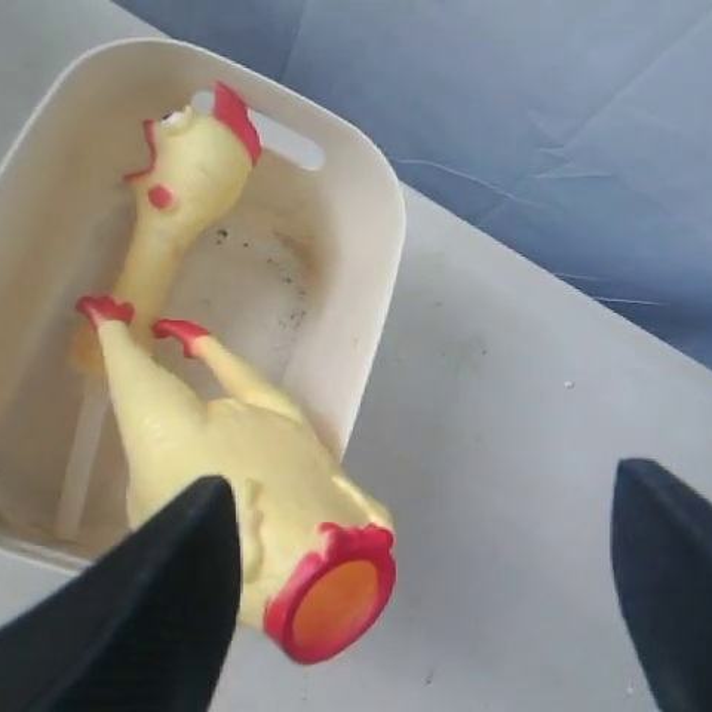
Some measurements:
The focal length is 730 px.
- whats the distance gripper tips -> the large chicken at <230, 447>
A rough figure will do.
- 172 millimeters.
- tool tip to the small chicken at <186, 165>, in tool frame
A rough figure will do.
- 117 millimeters to the left, 20 millimeters up and 278 millimeters forward.
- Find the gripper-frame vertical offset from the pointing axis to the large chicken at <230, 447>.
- 65 millimeters down.
